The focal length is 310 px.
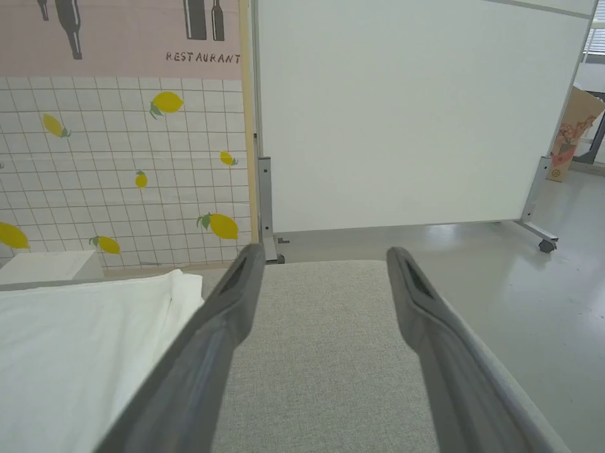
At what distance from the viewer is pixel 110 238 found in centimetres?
92.8

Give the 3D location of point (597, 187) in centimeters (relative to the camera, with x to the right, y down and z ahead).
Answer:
(203.0, -27.1, 200.6)

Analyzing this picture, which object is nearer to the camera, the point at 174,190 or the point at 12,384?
the point at 12,384

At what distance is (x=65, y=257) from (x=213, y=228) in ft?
1.392

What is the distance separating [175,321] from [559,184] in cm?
255.8

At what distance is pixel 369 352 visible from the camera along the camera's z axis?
0.340m

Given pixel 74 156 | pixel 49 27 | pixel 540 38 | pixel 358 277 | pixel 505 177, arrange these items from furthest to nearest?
pixel 505 177 → pixel 540 38 → pixel 74 156 → pixel 49 27 → pixel 358 277

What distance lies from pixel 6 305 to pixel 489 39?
1.366 m

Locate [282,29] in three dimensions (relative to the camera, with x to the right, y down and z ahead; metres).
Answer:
(-0.057, -0.572, 0.897)

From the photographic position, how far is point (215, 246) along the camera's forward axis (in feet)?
3.240

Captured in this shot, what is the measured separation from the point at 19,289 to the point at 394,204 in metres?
1.096

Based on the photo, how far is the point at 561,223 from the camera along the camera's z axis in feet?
4.885

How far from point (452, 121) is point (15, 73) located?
1.266 m

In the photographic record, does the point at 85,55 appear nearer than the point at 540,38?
Yes

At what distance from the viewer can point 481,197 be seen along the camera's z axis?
1256 millimetres

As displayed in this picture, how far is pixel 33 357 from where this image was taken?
31.8 centimetres

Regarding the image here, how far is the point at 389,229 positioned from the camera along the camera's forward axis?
140.2 cm

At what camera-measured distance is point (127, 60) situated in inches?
28.95

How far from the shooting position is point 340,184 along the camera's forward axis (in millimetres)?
1137

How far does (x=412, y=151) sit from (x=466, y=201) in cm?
34.7

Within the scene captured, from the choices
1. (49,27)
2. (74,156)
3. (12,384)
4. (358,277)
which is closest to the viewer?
(12,384)

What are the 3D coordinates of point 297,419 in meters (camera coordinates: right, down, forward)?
(-0.004, 0.169, 0.270)
